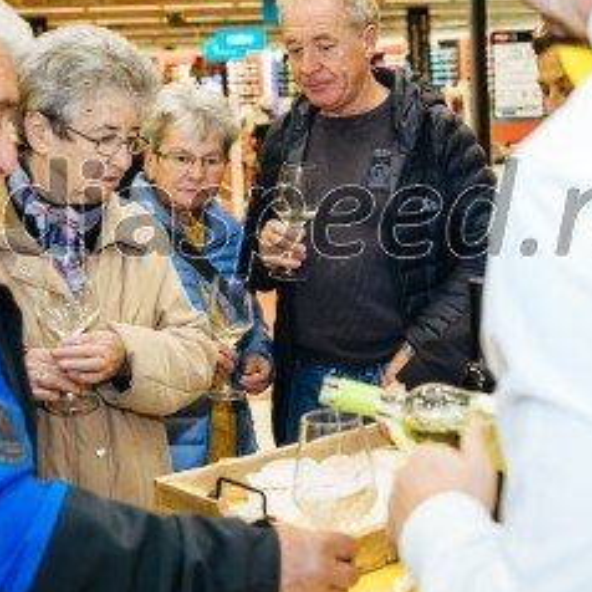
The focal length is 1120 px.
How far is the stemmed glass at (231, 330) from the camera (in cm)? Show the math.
Edge pixels: (224, 275), (234, 401)
Actual span ≈ 29.6 cm
Span in the image = sqrt((234 - 224)^2 + (401 - 275)^2) = 126 px
Distance = focal length * actual span / span in the image = 1120 * 29.6 / 126 = 263.1 cm
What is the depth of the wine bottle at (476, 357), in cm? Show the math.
Edge pixels: (479, 278), (479, 391)
Actual span ≈ 22.1 cm
Span in the image = 391 - 278 = 113 px
Distance = focal length * actual span / span in the image = 1120 * 22.1 / 113 = 219.0 cm
